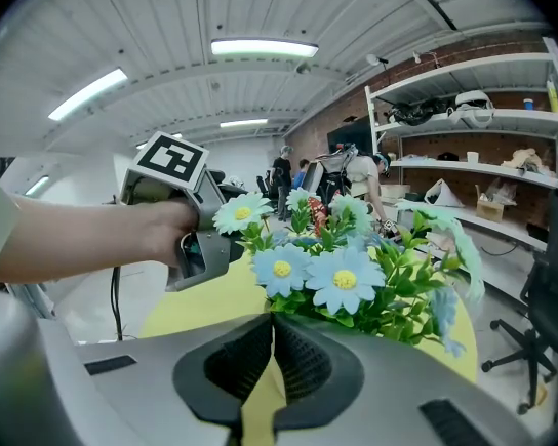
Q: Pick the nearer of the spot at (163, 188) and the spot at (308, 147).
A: The spot at (163, 188)
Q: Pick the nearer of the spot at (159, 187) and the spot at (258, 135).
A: The spot at (159, 187)
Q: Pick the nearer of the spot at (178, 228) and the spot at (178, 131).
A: The spot at (178, 228)
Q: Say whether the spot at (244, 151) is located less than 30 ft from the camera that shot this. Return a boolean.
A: True
